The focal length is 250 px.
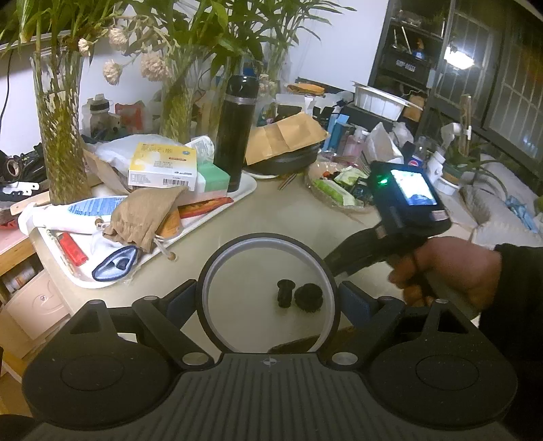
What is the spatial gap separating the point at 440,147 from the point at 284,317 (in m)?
0.653

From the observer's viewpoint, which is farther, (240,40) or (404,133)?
(404,133)

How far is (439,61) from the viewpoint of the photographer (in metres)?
0.956

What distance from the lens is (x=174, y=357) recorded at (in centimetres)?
6.0

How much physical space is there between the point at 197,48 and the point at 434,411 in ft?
1.822

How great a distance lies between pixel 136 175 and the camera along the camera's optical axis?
13.44 inches

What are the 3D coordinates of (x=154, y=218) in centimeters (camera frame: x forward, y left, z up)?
(30.8, 15.0, 1.1)

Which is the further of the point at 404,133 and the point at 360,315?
the point at 404,133

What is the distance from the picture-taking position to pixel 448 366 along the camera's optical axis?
4.7cm

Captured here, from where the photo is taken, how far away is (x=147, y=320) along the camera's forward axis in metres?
0.078

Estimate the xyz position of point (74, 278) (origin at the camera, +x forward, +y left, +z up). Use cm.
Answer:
(25.0, 25.1, -6.8)

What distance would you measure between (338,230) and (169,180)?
0.340 m

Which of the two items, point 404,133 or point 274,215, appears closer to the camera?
point 274,215

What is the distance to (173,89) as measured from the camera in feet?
1.416

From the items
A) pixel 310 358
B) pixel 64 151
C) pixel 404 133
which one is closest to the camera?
pixel 310 358

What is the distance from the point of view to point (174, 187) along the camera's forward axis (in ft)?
1.172

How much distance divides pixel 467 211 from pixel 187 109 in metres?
1.726

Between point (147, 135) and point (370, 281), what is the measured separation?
51.2cm

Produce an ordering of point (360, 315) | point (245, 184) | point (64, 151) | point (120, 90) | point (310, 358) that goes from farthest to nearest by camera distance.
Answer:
point (120, 90) > point (245, 184) > point (64, 151) > point (360, 315) > point (310, 358)

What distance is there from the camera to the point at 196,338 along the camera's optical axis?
25.7 centimetres

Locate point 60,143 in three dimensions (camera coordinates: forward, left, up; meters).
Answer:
(0.284, 0.332, 0.133)

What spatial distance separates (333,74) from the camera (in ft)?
4.277

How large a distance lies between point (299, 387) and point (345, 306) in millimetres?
79
